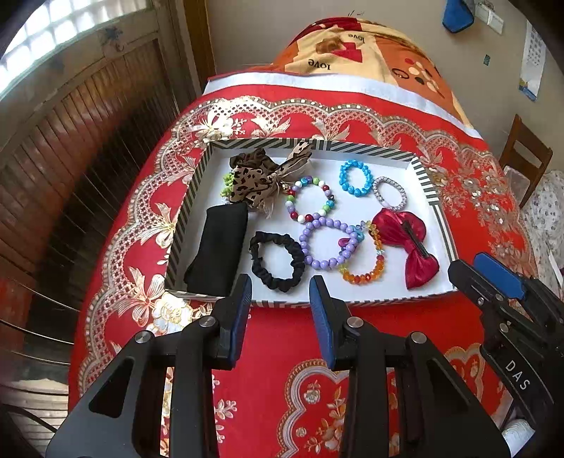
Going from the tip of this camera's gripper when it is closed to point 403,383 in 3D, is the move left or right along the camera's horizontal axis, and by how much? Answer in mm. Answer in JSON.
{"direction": "right", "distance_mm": 46}

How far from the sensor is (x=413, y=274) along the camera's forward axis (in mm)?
213

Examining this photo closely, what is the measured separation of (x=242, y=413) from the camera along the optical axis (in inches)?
6.21

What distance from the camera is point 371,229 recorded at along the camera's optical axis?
24.9 cm

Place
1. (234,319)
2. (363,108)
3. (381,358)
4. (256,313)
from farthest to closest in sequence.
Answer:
(363,108), (256,313), (234,319), (381,358)

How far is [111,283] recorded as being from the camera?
0.734 ft

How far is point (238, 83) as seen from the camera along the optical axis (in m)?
0.385

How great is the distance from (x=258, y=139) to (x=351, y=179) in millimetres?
149

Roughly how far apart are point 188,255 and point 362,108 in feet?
1.297

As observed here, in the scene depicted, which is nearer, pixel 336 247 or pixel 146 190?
pixel 336 247

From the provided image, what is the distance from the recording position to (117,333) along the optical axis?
192mm

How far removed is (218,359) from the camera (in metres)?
0.066

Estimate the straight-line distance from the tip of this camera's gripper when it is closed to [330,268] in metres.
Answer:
0.115

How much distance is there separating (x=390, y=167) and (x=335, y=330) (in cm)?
32.6

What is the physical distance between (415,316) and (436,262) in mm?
70

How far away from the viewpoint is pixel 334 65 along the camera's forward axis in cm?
38.2

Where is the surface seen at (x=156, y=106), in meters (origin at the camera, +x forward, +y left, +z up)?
(0.465, 0.345, 0.348)

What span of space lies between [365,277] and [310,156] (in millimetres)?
199

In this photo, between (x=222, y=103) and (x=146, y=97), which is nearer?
(x=222, y=103)

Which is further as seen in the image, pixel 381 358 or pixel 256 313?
pixel 256 313

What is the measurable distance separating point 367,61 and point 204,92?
15.68 inches

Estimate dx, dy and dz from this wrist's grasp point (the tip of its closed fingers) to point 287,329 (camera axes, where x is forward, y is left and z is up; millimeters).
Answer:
(74, -8, -66)

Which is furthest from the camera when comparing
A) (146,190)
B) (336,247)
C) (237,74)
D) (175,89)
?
(175,89)

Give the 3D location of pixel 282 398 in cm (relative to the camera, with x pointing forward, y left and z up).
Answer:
(16.8, -0.3, -16.5)

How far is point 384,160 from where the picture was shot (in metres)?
0.312

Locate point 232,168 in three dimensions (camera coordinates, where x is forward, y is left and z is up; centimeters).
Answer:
(29.6, 6.7, 8.9)

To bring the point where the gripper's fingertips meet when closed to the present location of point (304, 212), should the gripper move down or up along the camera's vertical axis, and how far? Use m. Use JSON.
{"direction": "up", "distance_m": 0.058}
